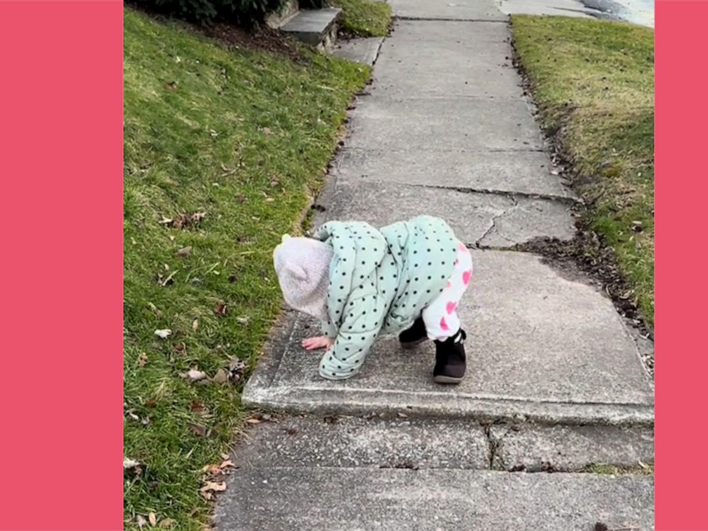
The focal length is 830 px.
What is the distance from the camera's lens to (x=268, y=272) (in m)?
4.01

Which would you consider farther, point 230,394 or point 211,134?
point 211,134

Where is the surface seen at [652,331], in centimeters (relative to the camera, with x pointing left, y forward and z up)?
(-130, 358, -29)

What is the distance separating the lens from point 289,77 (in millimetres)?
7170

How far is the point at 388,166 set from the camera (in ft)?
18.7

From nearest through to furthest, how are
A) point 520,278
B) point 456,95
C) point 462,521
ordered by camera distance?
point 462,521 < point 520,278 < point 456,95

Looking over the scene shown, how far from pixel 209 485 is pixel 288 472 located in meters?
0.26

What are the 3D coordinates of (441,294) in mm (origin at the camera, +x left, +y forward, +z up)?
(-319, 3046, -105)

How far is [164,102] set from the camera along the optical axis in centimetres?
552

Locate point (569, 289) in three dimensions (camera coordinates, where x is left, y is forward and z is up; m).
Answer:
(-1.03, 3.96, -0.11)

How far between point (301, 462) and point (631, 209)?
2.78 meters

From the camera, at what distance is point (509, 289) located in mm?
3930

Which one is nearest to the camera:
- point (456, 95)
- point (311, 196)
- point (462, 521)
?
point (462, 521)

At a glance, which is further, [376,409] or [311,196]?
[311,196]

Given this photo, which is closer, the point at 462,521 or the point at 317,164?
the point at 462,521

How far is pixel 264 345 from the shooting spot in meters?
3.46

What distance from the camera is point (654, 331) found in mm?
3550

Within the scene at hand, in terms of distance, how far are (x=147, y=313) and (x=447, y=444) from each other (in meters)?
1.37

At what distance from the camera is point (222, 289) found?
149 inches

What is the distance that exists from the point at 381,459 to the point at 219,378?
747mm

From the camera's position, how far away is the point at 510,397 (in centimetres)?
307

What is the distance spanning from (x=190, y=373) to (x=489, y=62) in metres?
6.92

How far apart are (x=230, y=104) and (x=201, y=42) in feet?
4.43
